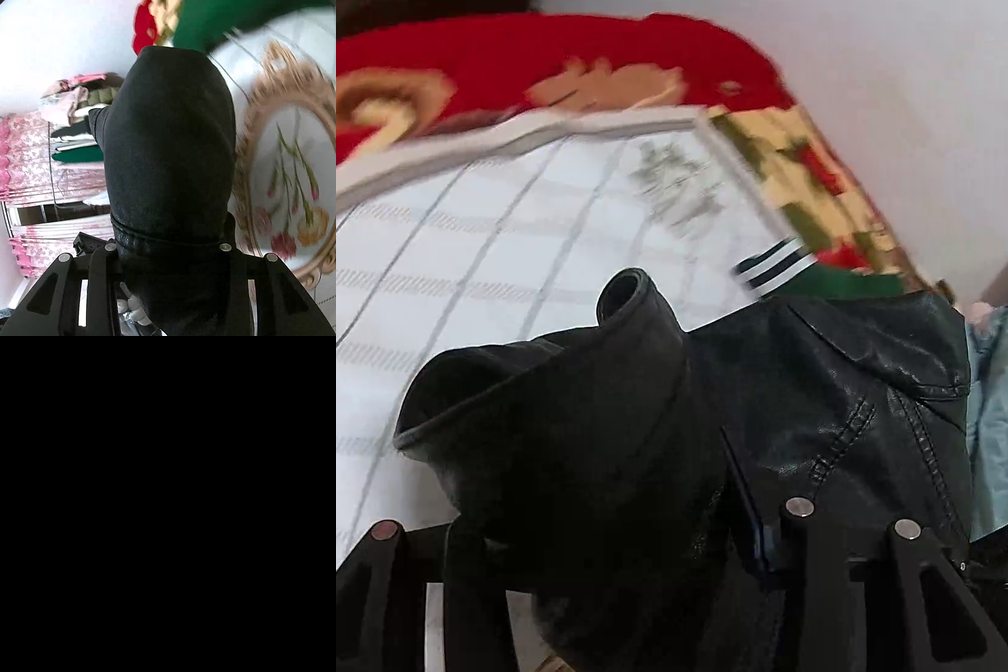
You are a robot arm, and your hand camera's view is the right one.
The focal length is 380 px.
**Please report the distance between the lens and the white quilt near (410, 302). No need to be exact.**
20 cm.

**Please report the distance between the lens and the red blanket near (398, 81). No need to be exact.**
22 cm.

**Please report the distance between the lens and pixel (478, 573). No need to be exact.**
6 cm.

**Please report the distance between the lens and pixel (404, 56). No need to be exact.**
22 cm.

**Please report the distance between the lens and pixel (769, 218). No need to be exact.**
48 cm.

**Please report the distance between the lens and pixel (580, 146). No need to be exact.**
33 cm.

